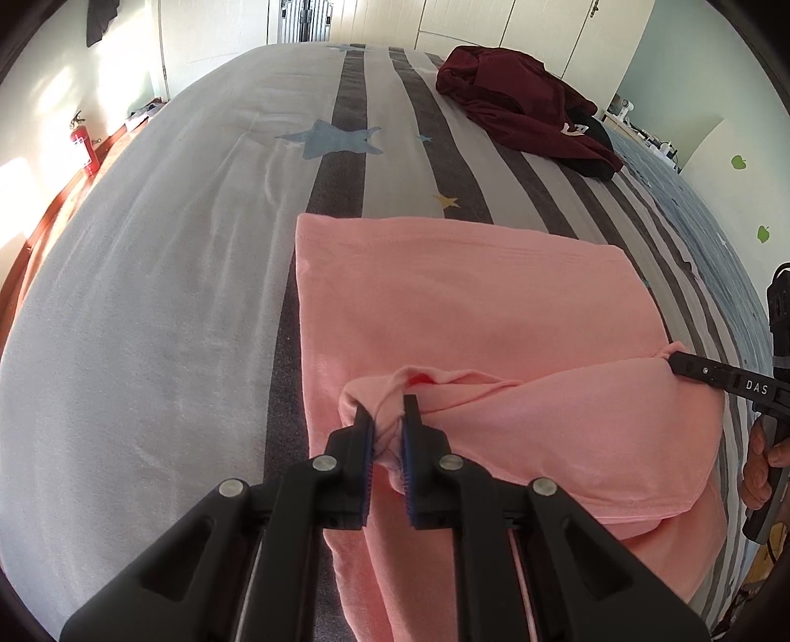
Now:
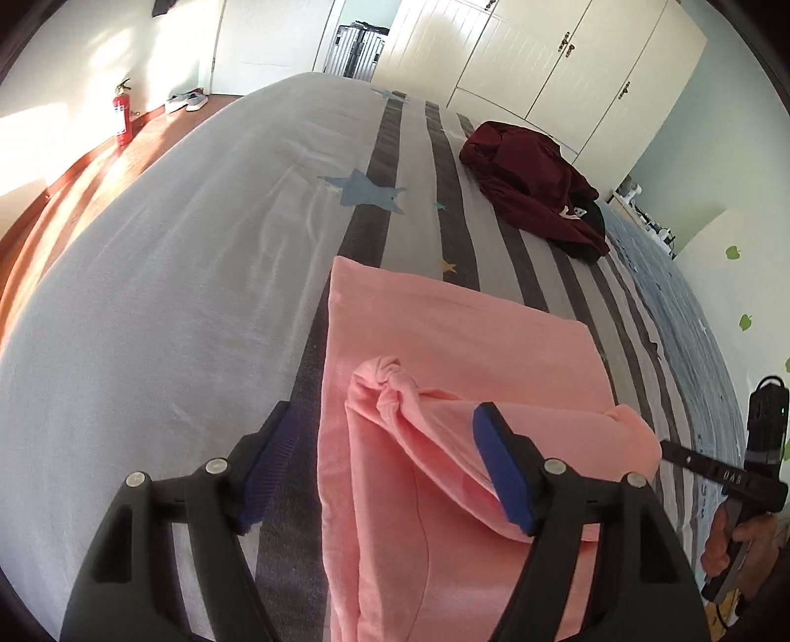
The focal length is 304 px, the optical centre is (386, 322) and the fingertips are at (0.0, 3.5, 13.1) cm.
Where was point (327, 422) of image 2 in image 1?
[318, 442]
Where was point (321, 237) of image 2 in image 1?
[283, 199]
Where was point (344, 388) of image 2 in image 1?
[332, 395]
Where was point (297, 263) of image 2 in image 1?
[257, 236]
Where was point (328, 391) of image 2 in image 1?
[312, 398]
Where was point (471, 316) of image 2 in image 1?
[489, 257]
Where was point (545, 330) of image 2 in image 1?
[578, 261]
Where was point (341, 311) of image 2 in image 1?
[314, 282]
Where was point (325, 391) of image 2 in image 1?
[309, 399]
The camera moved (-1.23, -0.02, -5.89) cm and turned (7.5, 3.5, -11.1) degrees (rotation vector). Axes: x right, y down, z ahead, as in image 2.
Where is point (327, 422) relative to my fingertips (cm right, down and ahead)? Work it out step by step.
Match in image 1: (318, 442)
Lens distortion: small
Without the rotation = (318, 442) rotated by (-7.5, -3.5, 11.1) degrees = (266, 474)
Disparity in x = 266 − 327 = -61 px
Pixels from centre = 266 − 386 = -120 px
Depth = (focal length × move right − pixels from centre × move ahead) ÷ disparity = (304 × (-1.23) − (-120) × (-5.89)) ÷ (-61) = (-373.92 − 706.8) ÷ (-61) = -1080.72 ÷ (-61) = 17.7 cm
Right of the camera ≈ -3.6 cm
Down from the camera ≈ 6.1 cm
From the fingertips = (right, down, depth) − fingertips = (-3.6, 6.1, 17.7) − (0.0, 3.5, 13.1) = (-3.6, 2.6, 4.6) cm
If I closed now, would that point be between the fingertips? no
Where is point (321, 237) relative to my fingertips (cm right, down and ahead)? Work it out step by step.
Match in image 1: (283, 199)
Lens distortion: too large to triangulate
Depth ≈ 26.8 cm
Right of the camera ≈ -6.1 cm
Down from the camera ≈ -7.8 cm
From the fingertips = (right, down, depth) − fingertips = (-6.1, -7.8, 26.8) − (0.0, 3.5, 13.1) = (-6.1, -11.3, 13.7) cm
If I closed now, would that point be between the fingertips? no
